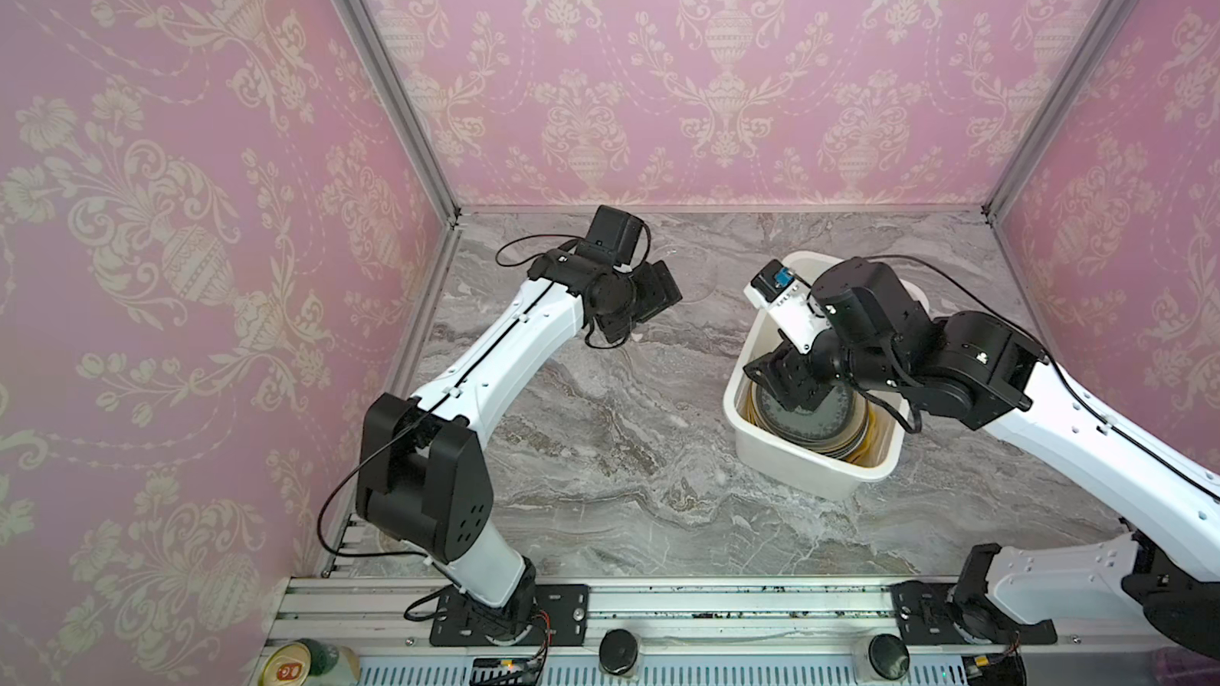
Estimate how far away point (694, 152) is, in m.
1.15
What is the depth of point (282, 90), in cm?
77.8
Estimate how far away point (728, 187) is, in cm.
123.6
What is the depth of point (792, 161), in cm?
117.4
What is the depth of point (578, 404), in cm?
95.2
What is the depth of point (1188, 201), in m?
0.80
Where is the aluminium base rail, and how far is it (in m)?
(838, 628), 0.750 m
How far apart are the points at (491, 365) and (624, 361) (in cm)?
50.9
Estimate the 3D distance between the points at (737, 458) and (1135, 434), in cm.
56.1
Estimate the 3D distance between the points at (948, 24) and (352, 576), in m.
1.24
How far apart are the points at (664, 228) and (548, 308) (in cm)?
66.8
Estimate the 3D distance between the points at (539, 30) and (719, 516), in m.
0.83
